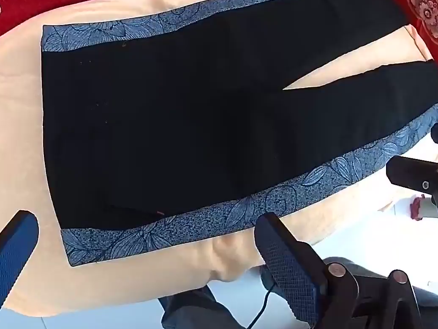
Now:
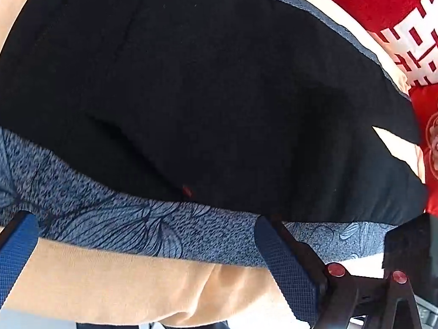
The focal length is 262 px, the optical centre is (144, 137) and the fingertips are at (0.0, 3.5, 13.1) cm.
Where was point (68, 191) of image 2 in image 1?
[104, 239]
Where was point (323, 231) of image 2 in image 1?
[279, 191]
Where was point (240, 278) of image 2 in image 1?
[234, 238]
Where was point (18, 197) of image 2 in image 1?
[88, 249]
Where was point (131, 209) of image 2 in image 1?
[134, 234]
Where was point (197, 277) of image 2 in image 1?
[204, 248]
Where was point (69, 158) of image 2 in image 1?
[98, 226]
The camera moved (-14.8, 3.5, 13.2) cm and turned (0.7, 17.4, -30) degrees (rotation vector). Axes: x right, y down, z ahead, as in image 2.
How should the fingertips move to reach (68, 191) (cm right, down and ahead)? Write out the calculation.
Match in image 1: (104, 239)
Lens distortion: too large to triangulate
Depth by eye ≈ 13.0 cm
Right of the camera ≈ -3.9 cm
Down from the camera ≈ 2.8 cm
Offset = (right, down, depth) - fingertips = (-3.9, 2.8, 13.0) - (0.0, 3.5, 13.1) = (-3.9, -0.7, -0.1) cm
Between the fingers? maybe
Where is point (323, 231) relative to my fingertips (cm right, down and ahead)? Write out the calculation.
Match in image 1: (279, 191)
Lens distortion: too large to triangulate
Depth by eye ≈ 19.9 cm
Right of the camera ≈ 17.4 cm
Down from the camera ≈ 9.2 cm
Offset = (right, down, depth) - fingertips = (17.4, 9.2, 19.9) - (0.0, 3.5, 13.1) = (17.4, 5.7, 6.8) cm
Between the fingers? no
